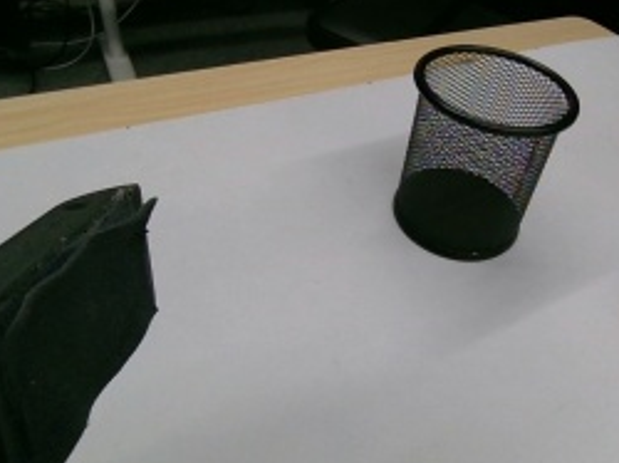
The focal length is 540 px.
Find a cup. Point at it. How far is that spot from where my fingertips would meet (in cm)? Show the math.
Where the fingertips would meet: at (421, 215), depth: about 11.2 cm
Cup: at (486, 149), depth: about 27.1 cm
Forward = object depth - fingertip depth = 27.1 - 11.2 = 15.9 cm
Right of the fingertips: about 4.7 cm
Down from the fingertips: about -3.0 cm
Total distance = sqrt(forward^2 + right^2 + down^2) = sqrt(15.9^2 + 4.7^2 + (-3.0)^2) = 16.8 cm
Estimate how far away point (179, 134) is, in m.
0.38
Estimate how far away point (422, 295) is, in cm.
30.2
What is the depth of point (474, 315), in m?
0.30
